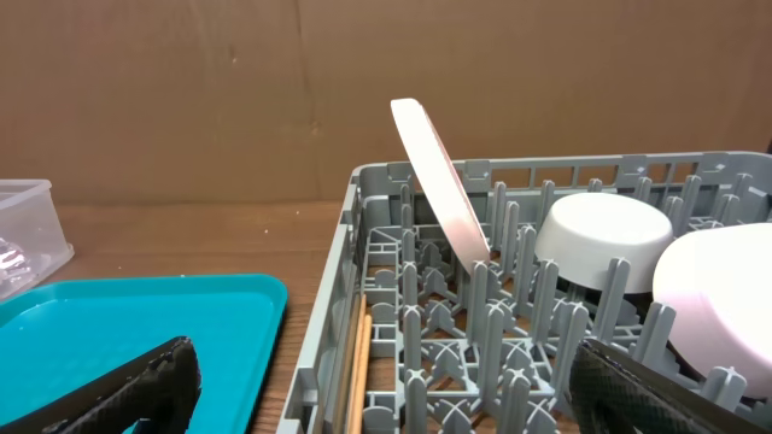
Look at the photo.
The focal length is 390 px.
the teal tray located at 79,326 lateral offset from the fingertips = Left 30 centimeters.
fingertip plane to the small bowl located at 601,227 = 23 centimeters.
the small bowl located at 601,227 lateral side relative to the gripper = Right.
remaining stroke from the fingertips to the teal tray located at 79,326 = 23 centimeters.
